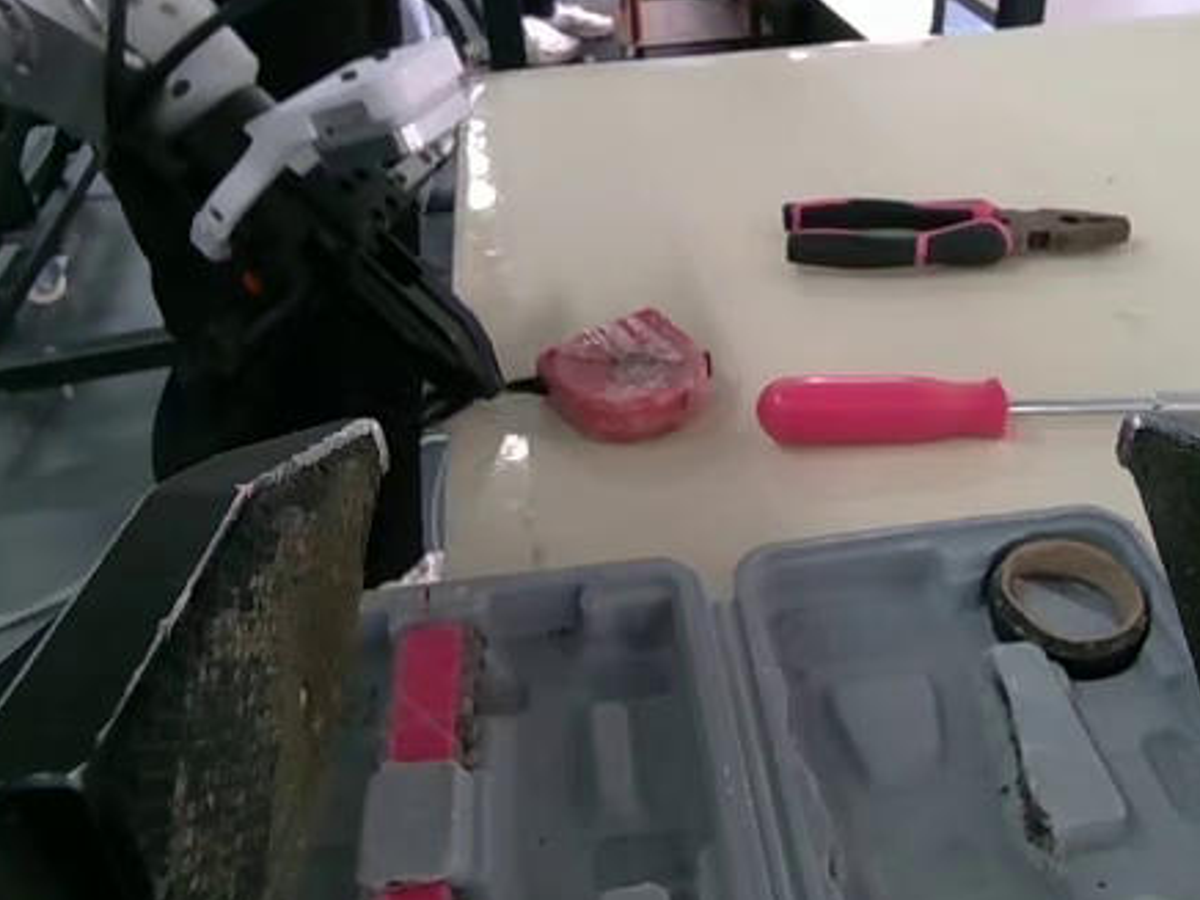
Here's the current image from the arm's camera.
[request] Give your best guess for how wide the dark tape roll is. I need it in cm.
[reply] 4.2
